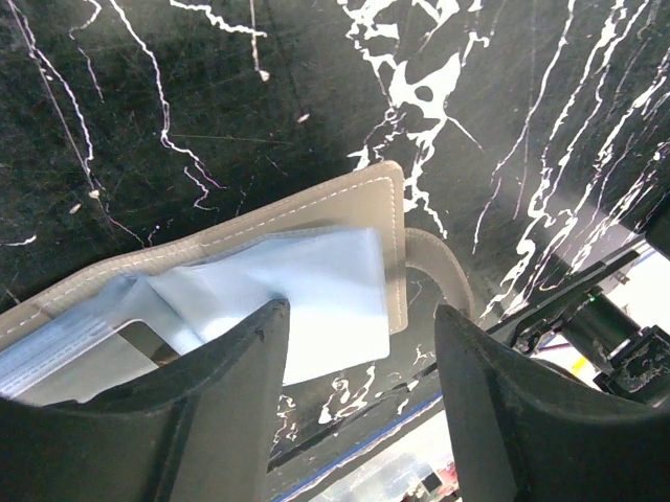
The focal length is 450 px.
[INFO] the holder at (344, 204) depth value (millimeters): 133
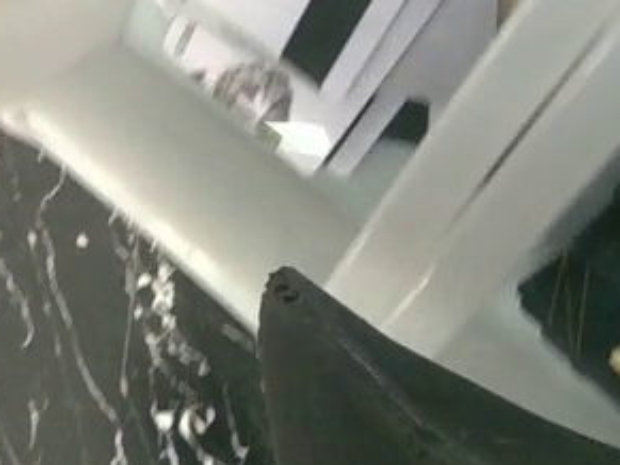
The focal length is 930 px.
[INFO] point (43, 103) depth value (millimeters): 242
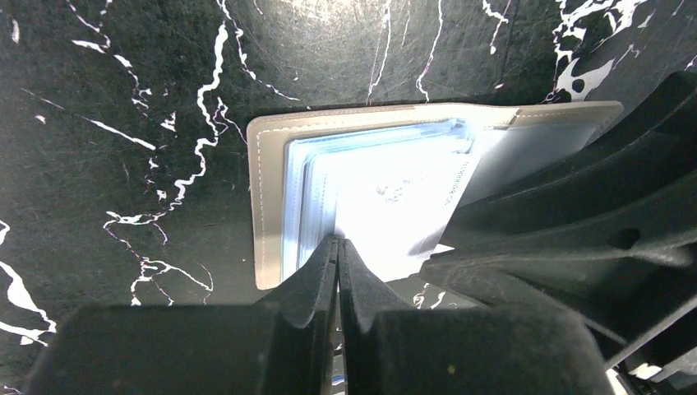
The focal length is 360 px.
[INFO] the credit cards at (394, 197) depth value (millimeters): 137
